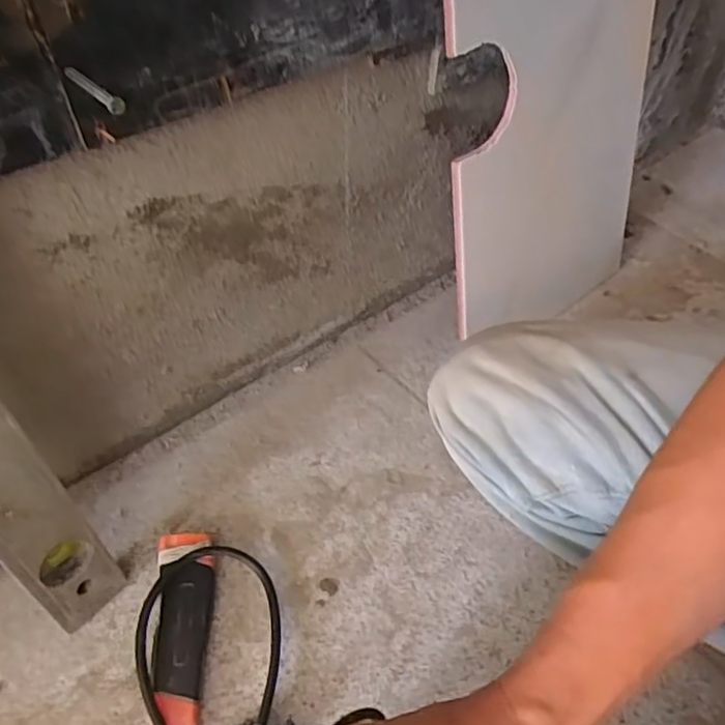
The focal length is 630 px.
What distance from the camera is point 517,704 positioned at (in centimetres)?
27.8

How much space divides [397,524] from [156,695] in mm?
197

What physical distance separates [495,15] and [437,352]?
0.288 metres

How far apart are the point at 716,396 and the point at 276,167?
308mm

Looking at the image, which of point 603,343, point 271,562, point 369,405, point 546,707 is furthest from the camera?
point 369,405

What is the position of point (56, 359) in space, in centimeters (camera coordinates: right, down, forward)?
(-20.1, -0.2, 41.7)

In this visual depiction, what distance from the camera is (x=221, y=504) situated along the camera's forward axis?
48.9cm

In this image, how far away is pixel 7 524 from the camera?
0.349 m

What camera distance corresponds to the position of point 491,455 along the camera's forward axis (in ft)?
1.334

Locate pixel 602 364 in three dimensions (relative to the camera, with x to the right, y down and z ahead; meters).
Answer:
(0.144, 0.001, 0.380)

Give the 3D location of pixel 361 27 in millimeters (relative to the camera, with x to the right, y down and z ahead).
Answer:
(0, -210, 397)

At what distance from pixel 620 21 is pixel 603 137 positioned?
0.100 meters

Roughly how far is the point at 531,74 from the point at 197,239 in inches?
10.71

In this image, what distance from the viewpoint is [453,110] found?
529 millimetres

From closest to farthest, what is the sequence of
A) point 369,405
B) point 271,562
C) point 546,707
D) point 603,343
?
point 546,707 < point 603,343 < point 271,562 < point 369,405

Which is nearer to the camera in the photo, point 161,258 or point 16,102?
point 16,102

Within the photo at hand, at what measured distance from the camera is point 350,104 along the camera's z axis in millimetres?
452

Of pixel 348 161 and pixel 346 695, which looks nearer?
pixel 346 695

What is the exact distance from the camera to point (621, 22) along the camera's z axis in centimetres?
51.0

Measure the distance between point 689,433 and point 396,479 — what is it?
25.6 cm

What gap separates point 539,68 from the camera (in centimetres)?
47.0

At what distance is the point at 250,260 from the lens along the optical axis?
0.477 meters
